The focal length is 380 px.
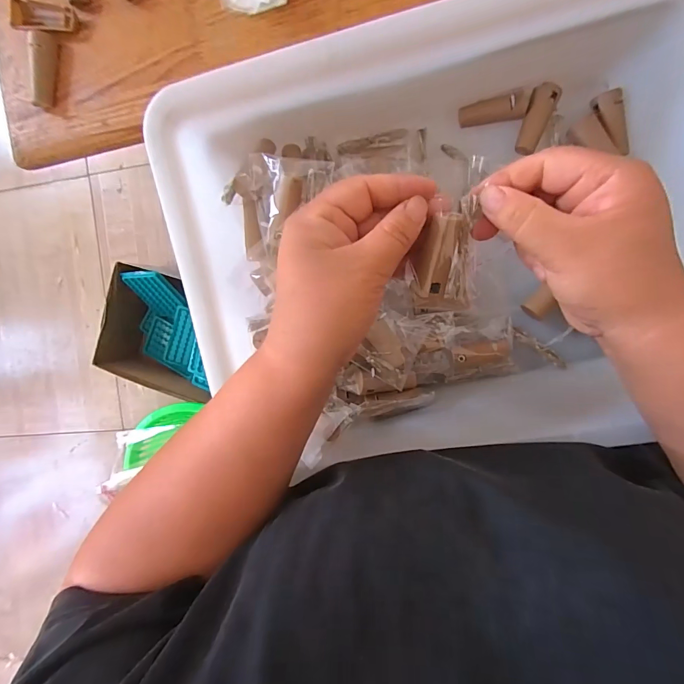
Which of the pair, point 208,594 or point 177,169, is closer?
point 208,594

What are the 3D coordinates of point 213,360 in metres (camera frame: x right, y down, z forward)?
(-0.094, 0.013, 0.281)

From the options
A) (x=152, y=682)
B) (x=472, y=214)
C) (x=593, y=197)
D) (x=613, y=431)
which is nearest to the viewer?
(x=152, y=682)

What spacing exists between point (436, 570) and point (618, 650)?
68 millimetres

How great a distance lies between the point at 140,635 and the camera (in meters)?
0.193

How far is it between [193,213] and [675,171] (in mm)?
338

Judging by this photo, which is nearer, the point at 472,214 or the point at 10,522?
the point at 472,214

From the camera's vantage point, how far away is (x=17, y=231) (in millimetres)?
910

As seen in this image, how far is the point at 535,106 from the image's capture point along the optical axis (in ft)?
1.002

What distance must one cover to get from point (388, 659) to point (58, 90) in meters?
0.418

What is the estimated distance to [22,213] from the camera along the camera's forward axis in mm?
905

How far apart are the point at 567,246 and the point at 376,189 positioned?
0.101 meters

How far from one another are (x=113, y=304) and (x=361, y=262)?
726 mm

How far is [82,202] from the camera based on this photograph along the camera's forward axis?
91.4 cm

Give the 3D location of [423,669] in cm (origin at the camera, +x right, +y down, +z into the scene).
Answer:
(3.2, 12.8, 15.3)

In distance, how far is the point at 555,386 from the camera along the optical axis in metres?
0.334

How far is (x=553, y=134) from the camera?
12.31 inches

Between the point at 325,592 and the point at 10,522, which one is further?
the point at 10,522

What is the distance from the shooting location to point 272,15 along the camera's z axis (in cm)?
26.4

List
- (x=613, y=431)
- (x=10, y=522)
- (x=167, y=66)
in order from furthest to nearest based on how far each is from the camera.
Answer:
(x=10, y=522)
(x=167, y=66)
(x=613, y=431)

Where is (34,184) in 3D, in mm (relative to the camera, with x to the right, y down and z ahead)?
(-734, -378, 916)

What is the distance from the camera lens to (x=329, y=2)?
0.259m

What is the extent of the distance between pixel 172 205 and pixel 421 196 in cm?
16.9
